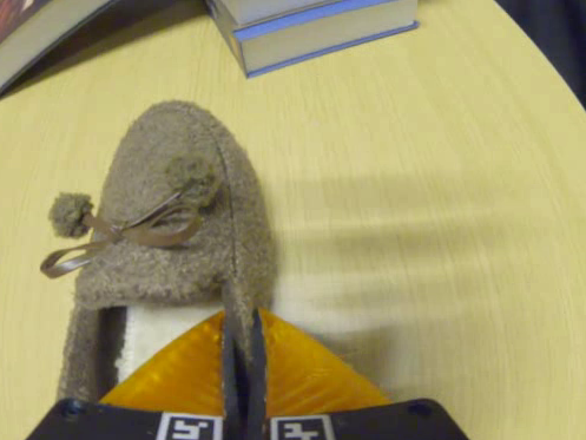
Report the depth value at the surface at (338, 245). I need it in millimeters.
~197 millimeters.
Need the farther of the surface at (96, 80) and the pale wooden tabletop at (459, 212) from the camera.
The surface at (96, 80).
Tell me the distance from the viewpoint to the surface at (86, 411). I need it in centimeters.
~6.9 centimeters.
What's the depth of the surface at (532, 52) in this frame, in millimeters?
~264 millimeters.
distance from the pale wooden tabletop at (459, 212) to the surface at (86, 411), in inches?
~7.9 inches.
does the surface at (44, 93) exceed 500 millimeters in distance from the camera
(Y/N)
N.
